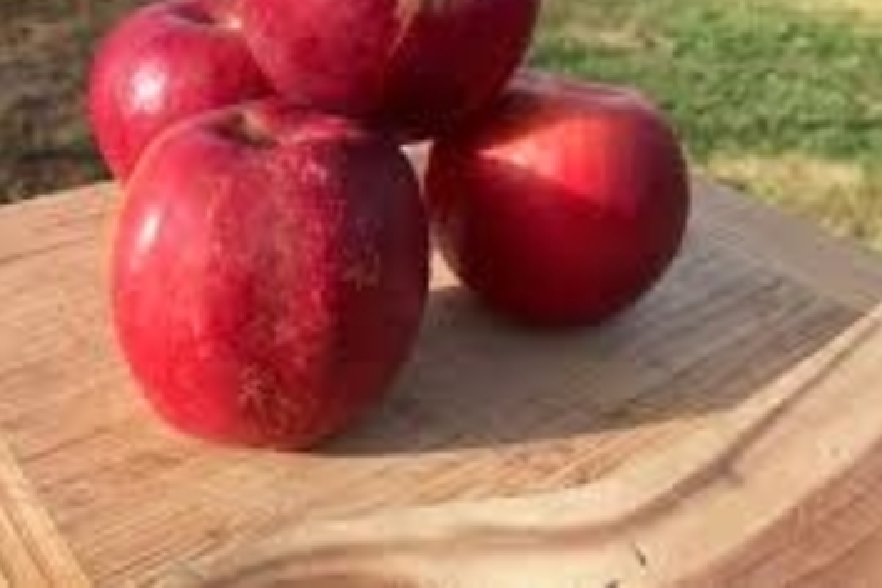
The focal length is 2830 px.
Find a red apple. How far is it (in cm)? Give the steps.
Pixel: (269, 273)
Edges: (233, 443), (306, 109)
Size in pixels = sqrt((306 - 233)^2 + (443 - 109)^2) = 342 px
Physical size ≈ 7.7 cm
Distance = focal length * physical size / size in pixels = 2830 * 7.7 / 342 = 63.7 cm
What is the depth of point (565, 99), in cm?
70.2
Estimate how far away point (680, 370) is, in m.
0.700
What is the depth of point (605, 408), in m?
0.678
